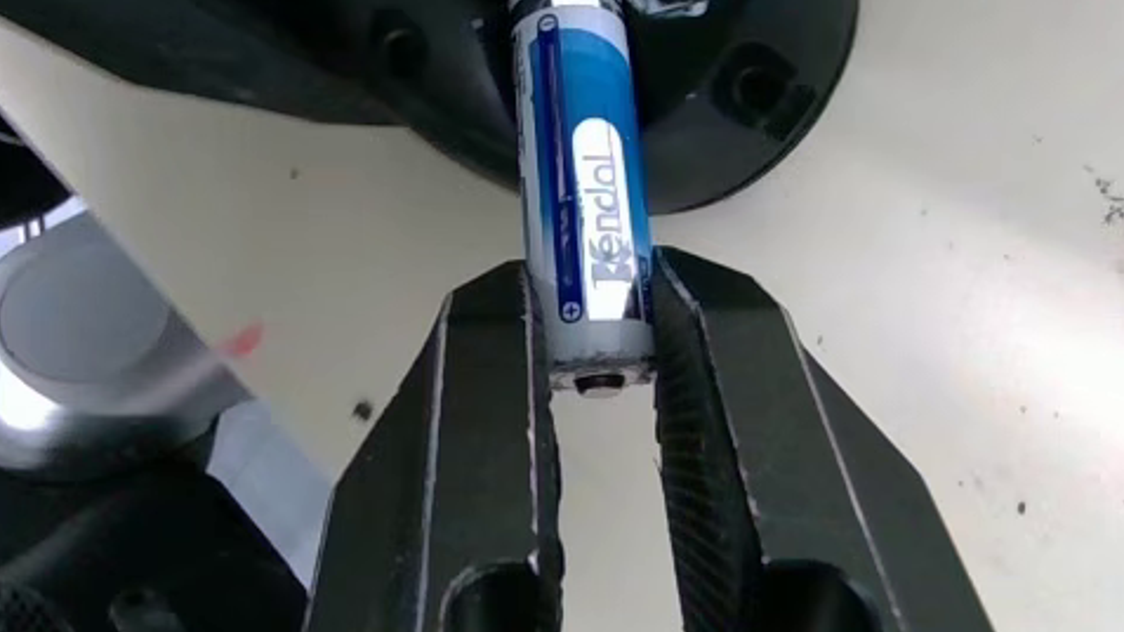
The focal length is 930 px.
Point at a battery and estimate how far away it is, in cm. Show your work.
Pixel: (587, 248)
Endpoints: (520, 183), (643, 174)
Size in pixels = sqrt((643 - 520)^2 + (183 - 174)^2) = 123 px
Real size: about 1.3 cm
Depth = focal length * real size / size in pixels = 930 * 1.3 / 123 = 9.8 cm
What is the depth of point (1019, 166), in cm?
11.1
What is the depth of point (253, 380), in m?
0.154
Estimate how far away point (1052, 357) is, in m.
0.110
